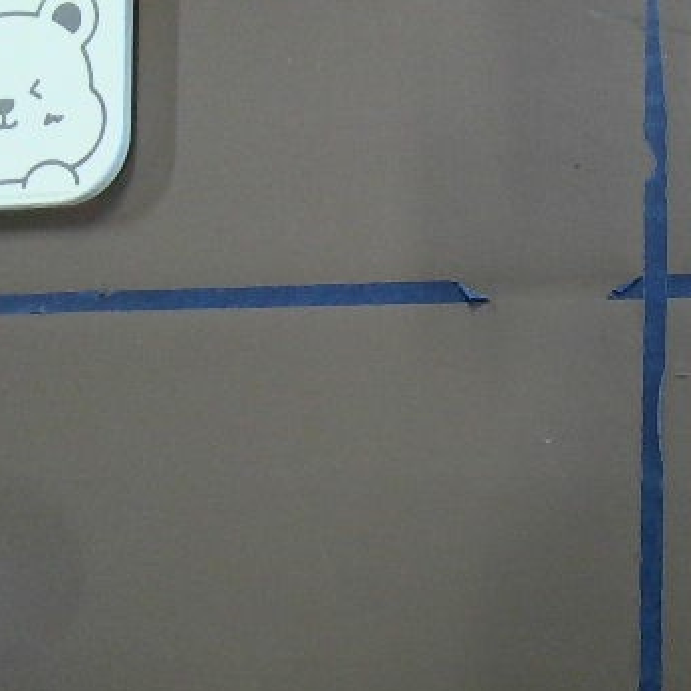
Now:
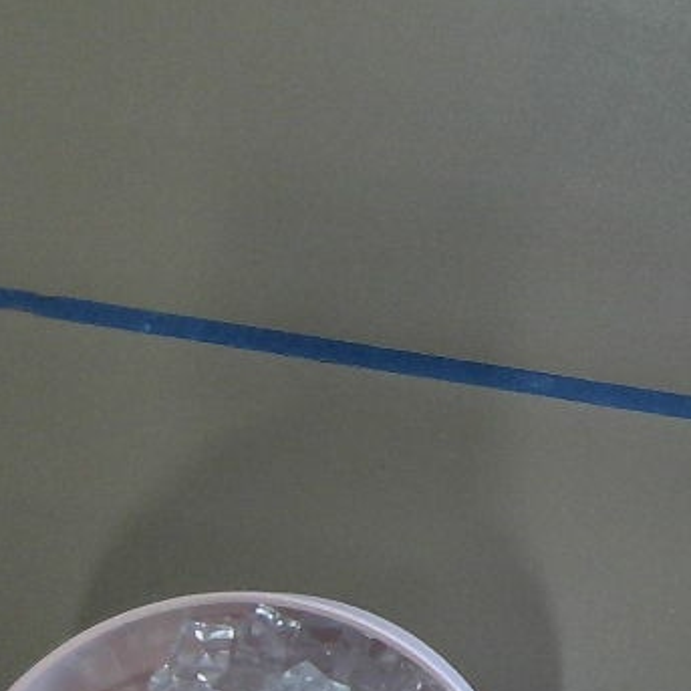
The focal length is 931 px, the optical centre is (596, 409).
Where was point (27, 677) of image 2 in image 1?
out of view
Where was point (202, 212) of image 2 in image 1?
out of view
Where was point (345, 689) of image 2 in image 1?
out of view
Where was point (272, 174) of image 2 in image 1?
out of view
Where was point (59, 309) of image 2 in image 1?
out of view
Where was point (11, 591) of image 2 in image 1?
out of view
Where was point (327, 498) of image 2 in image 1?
out of view
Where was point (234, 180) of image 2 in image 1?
out of view
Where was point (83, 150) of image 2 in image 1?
out of view
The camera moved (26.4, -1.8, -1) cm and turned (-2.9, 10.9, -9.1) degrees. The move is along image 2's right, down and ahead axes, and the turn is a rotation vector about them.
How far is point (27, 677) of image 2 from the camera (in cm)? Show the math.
Same point in image 1: out of view, so can't triangulate
Depth ≈ 30.0 cm
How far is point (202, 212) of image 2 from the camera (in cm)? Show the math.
Same point in image 1: out of view, so can't triangulate
Depth ≈ 39.7 cm
